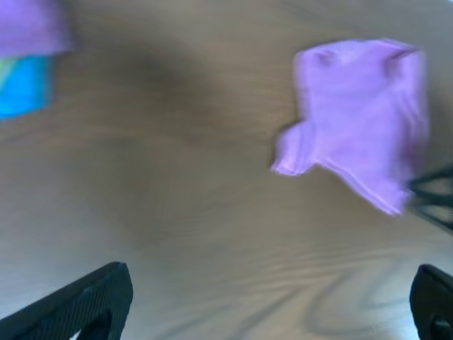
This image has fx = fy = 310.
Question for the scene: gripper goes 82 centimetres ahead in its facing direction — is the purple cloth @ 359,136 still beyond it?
no

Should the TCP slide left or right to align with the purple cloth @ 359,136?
right

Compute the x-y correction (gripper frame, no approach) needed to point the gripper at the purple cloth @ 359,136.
13.9 centimetres to the right, 8.8 centimetres down

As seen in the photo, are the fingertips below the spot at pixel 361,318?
no

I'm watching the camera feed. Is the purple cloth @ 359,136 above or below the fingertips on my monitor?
above

